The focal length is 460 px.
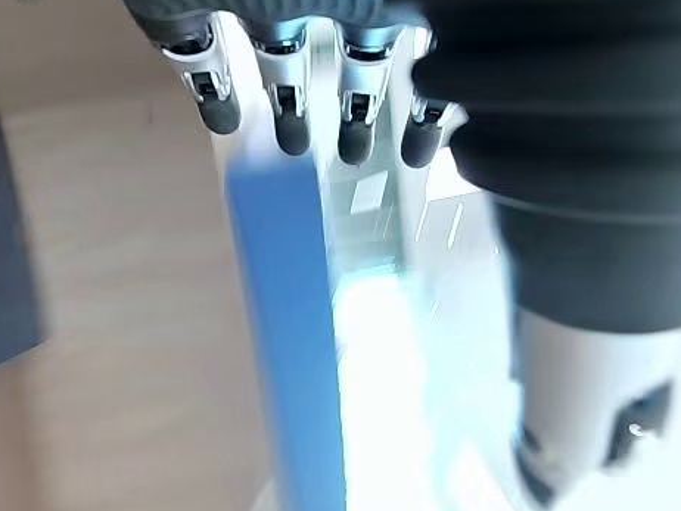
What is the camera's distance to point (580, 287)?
0.09 meters

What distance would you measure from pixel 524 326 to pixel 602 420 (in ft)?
0.09

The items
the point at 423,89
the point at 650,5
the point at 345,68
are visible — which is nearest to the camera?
the point at 650,5

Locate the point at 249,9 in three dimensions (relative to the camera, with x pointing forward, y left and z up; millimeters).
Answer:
(80, 16, 42)

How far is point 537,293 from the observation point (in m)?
0.09

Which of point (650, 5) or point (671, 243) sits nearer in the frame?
point (650, 5)

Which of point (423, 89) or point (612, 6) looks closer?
point (612, 6)

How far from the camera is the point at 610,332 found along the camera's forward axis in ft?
0.30

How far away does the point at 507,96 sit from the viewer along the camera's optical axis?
0.06 meters

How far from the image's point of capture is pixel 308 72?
0.500 ft

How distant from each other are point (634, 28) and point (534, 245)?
36 mm

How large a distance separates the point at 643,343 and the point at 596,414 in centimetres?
2.3

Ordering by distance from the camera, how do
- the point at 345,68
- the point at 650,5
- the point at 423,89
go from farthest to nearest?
1. the point at 345,68
2. the point at 423,89
3. the point at 650,5

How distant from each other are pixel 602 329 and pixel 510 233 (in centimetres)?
2.9

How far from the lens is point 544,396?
11.1cm

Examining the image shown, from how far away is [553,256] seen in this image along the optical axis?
3.14 inches

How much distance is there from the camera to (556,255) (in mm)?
79

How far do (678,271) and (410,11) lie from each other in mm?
63

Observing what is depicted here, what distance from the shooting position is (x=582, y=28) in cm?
5.5

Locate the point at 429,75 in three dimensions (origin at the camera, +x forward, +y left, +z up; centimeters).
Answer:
(7.0, -1.3, 2.7)

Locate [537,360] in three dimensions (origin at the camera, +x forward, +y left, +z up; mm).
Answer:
(107, -45, -24)

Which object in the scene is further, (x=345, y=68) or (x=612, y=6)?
(x=345, y=68)

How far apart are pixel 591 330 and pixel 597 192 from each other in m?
0.04
